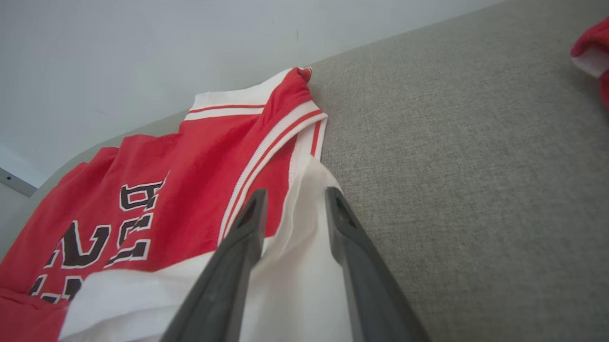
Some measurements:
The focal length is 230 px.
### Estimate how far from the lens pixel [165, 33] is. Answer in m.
Roughly 0.415 m from the viewpoint.

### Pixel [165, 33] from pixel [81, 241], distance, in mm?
Close to 408 mm.

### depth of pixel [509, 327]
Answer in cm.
Approximately 7.3 cm.

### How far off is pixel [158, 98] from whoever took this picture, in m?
About 0.523 m.

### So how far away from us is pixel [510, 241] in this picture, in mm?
Somewhere near 86 mm.

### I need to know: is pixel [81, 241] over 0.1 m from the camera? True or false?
true

